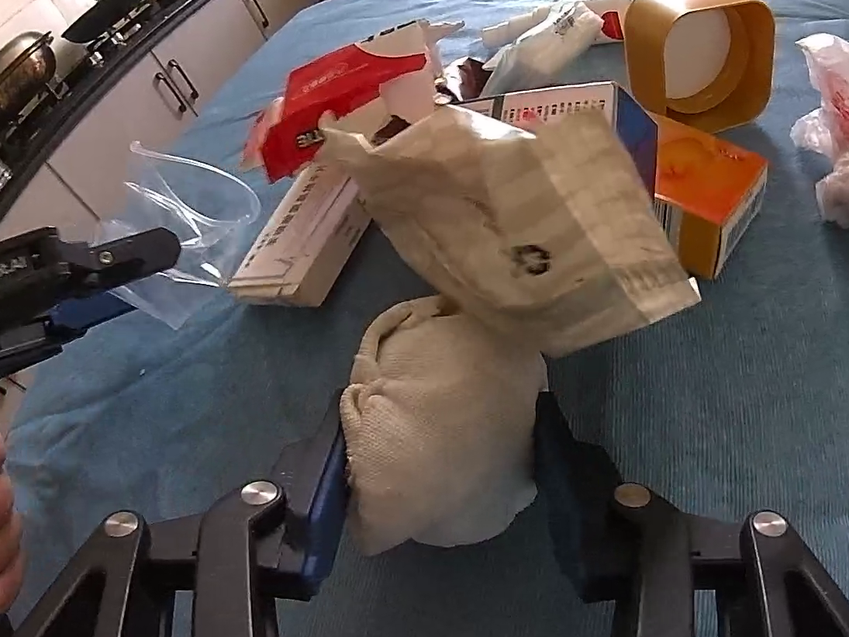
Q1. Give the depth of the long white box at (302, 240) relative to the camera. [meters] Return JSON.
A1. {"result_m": 0.195}

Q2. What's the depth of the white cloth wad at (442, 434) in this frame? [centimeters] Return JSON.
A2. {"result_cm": 9.6}

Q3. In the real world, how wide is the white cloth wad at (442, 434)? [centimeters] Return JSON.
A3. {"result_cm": 4.3}

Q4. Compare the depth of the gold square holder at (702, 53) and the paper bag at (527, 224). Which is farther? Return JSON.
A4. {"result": "gold square holder"}

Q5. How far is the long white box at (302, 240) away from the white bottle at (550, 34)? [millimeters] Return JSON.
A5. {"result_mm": 129}

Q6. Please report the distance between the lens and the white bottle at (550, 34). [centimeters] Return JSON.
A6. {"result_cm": 15.5}

